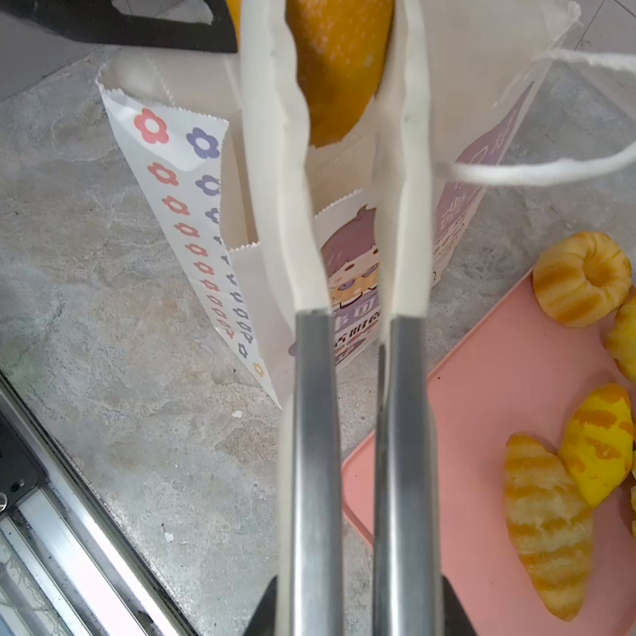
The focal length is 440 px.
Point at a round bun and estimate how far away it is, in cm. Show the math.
Pixel: (582, 275)
Edges: (539, 303), (624, 255)
Apparent span = √((624 − 539)² + (303 − 255)²) = 98 px
True span ≈ 9.3 cm
Distance from the camera = focal length × true span / apparent span = 440 × 9.3 / 98 = 41.8 cm
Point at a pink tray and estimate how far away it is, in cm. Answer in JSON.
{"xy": [521, 371], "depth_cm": 45.1}
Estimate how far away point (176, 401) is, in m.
0.413
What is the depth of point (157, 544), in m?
0.379
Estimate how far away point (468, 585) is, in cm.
39.0
